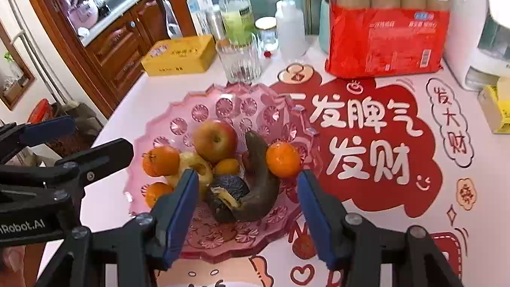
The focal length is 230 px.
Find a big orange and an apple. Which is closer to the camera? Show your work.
Big orange: pixel (283, 161), depth ≈ 26.6 cm
Apple: pixel (214, 137), depth ≈ 32.7 cm
Depths: 26.6 < 32.7
Closer to the camera: big orange
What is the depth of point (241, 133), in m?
0.376
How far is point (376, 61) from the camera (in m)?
0.385
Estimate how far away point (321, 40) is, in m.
0.501
